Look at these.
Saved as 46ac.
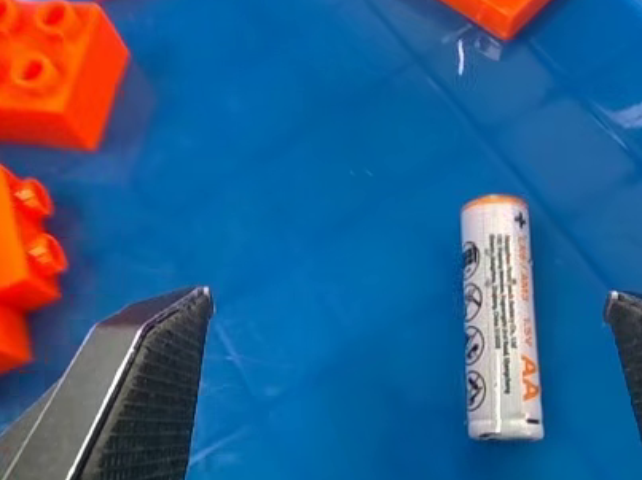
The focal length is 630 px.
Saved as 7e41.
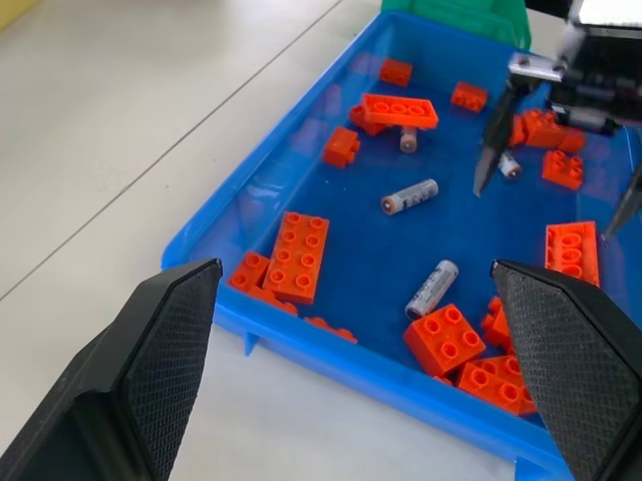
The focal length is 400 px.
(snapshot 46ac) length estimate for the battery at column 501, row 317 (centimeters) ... 5.0
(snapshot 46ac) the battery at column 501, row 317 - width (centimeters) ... 1.3
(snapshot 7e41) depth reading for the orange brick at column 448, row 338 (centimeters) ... 20.8
